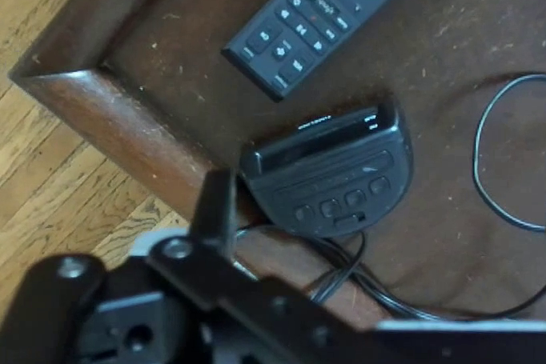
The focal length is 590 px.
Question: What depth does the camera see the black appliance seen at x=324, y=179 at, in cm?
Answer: Its depth is about 32.9 cm.

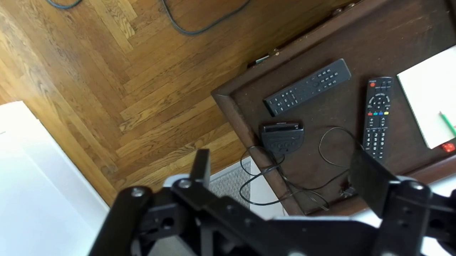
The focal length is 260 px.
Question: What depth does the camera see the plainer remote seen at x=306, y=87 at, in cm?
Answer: Its depth is about 53.9 cm.

